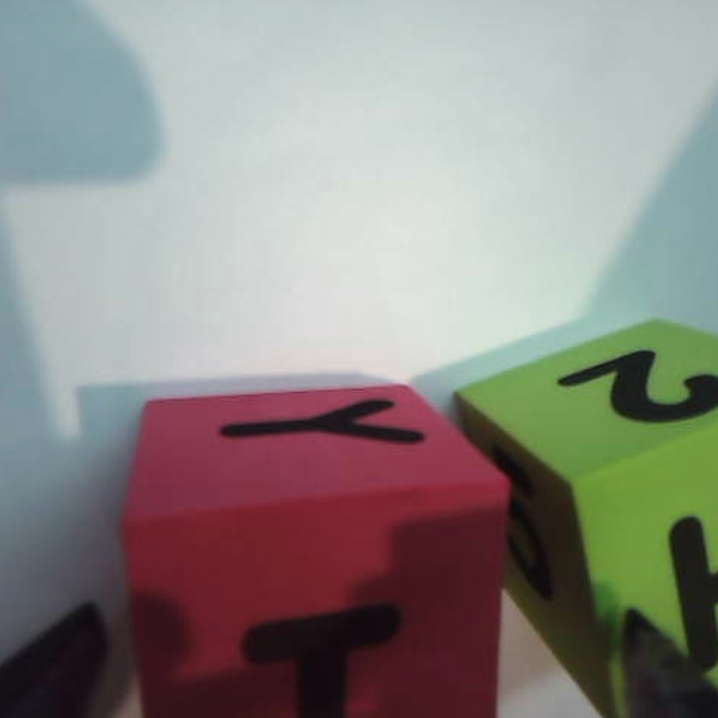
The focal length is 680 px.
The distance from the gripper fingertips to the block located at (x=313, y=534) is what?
The gap is 0.019 m.

